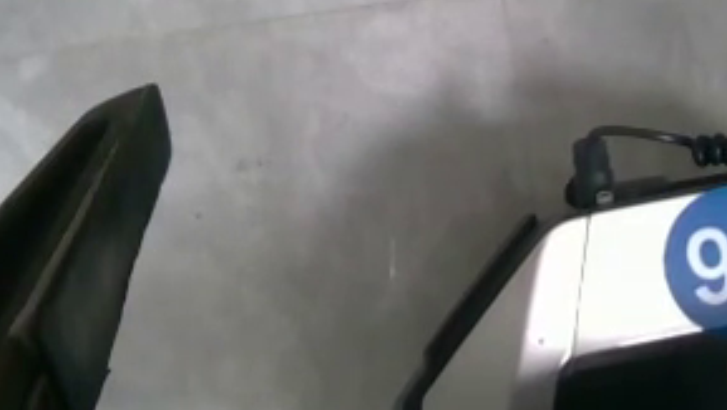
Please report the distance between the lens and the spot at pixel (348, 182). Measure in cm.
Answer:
approximately 74.2 centimeters
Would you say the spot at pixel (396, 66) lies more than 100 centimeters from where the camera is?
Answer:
no
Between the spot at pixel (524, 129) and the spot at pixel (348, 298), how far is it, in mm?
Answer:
approximately 221 millimeters
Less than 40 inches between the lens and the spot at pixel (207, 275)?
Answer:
yes
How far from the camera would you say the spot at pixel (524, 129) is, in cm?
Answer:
approximately 73.9 centimeters
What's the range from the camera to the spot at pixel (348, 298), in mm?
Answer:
approximately 749 millimeters
